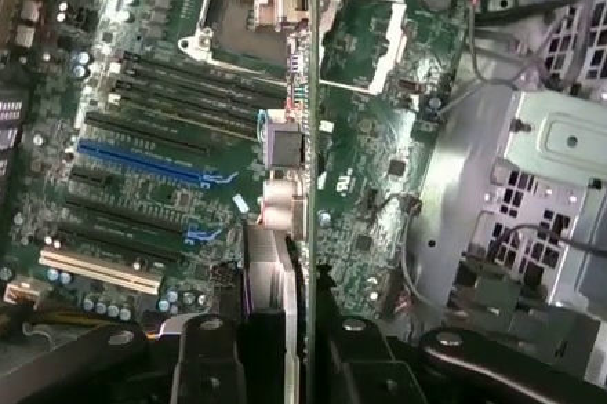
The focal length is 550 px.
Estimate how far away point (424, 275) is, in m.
0.400
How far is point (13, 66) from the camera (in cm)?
36.9
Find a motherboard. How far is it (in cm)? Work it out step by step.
Pixel: (157, 75)
Endpoints: (6, 58), (426, 164)
Size in pixels = sqrt((426 - 6)^2 + (164 - 58)^2) = 433 px
True size ≈ 30.1 cm
Distance = focal length * true size / size in pixels = 550 * 30.1 / 433 = 38.2 cm
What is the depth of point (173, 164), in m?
0.383
